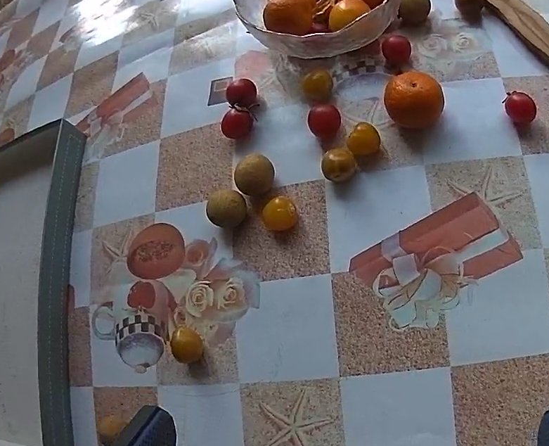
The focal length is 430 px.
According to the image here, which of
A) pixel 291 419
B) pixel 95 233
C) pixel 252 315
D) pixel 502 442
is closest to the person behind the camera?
pixel 502 442

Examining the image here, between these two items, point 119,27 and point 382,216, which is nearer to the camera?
point 382,216

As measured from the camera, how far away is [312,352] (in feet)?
0.836

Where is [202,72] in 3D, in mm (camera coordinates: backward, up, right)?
(-354, 129, -65)

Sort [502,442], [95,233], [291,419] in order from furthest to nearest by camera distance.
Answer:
[95,233]
[291,419]
[502,442]

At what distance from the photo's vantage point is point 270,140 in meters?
0.309

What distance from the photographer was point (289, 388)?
25.3 centimetres

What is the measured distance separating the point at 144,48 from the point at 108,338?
0.891 feet

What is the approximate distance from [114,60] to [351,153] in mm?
284

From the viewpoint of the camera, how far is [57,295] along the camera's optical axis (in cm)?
32.2

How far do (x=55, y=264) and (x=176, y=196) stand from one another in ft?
0.394

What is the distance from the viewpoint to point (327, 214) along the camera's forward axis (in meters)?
0.278

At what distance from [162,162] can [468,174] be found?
22.9 centimetres

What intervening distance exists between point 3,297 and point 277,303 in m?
0.293

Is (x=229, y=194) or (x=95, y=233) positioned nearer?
(x=229, y=194)

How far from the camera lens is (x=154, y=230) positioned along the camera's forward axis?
0.321m

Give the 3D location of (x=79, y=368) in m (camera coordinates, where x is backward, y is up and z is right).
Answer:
(-0.315, -0.111, -0.164)

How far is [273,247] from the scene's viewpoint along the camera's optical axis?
284 millimetres

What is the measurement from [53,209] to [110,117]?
0.332 ft

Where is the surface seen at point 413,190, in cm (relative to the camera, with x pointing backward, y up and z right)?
(-26.3, 2.2, 8.7)

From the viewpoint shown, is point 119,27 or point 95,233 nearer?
point 95,233

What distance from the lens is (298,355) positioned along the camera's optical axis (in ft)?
0.844

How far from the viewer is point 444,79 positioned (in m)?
0.279
